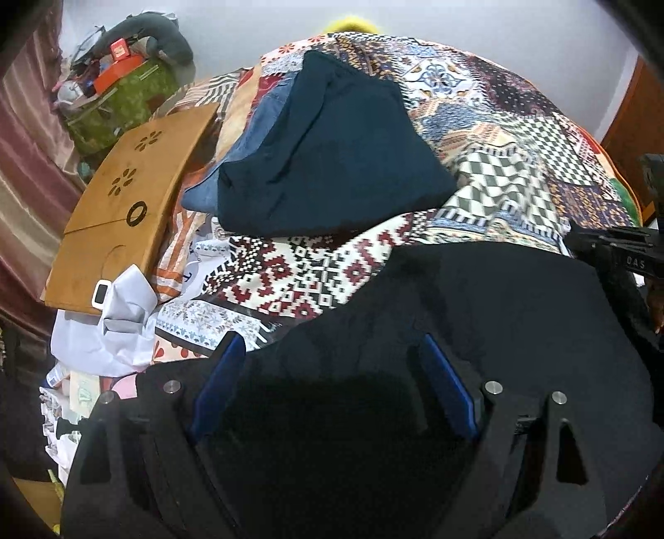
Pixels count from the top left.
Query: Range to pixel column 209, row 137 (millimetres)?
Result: 447 mm
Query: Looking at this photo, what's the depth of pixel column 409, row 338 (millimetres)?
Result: 133 mm
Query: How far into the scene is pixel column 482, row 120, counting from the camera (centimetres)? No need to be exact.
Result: 26 cm
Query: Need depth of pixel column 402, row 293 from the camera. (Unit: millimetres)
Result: 151 mm
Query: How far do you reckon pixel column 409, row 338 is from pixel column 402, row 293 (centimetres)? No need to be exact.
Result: 3 cm
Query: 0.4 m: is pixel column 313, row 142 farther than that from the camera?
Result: no
